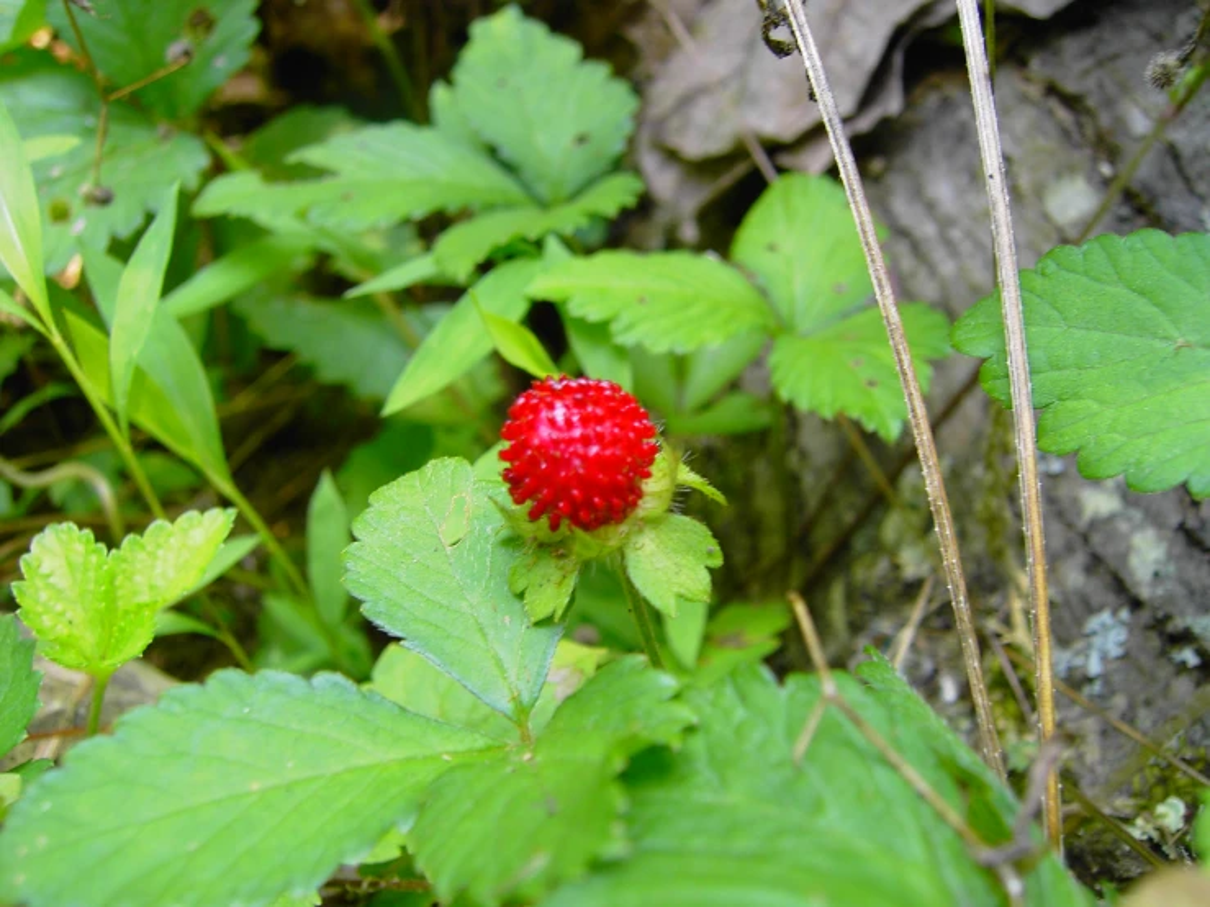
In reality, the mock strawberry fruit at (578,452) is 1.1 centimeters wide.
